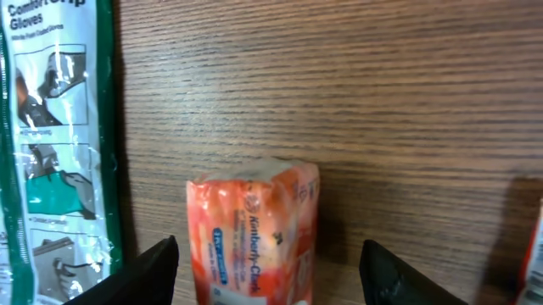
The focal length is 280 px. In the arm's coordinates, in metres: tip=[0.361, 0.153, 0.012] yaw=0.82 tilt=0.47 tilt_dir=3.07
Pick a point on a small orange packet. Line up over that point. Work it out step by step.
Small orange packet: at (251, 202)
Where the gripper would land: (268, 252)
Gap right in the image ≈ 0.004 m
Gap up in the image ≈ 0.024 m
Image right, in the arm's axes = (cos(yaw), sin(yaw)) = (cos(0.82), sin(0.82)) = (0.682, 0.731)
Image up, in the arm's axes = (-sin(yaw), cos(yaw)) = (-0.731, 0.682)
Move = gap right × image right + gap up × image up = 0.004 × (0.682, 0.731) + 0.024 × (-0.731, 0.682) = (-0.015, 0.019) m
Goal = tip + move = (0.361, 0.153) + (-0.015, 0.019) = (0.346, 0.172) m
Distance to move = √((-0.015)² + 0.019²) = 0.024 m
Lined up before the move (within 0.02 m)? 0.024 ≥ 0.02, so no
